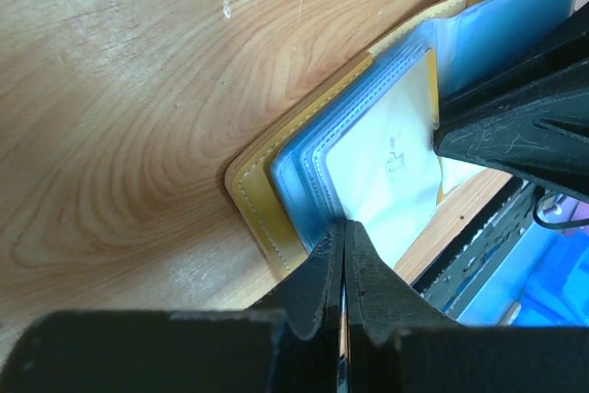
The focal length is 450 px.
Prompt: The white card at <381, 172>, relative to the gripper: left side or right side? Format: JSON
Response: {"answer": "right"}

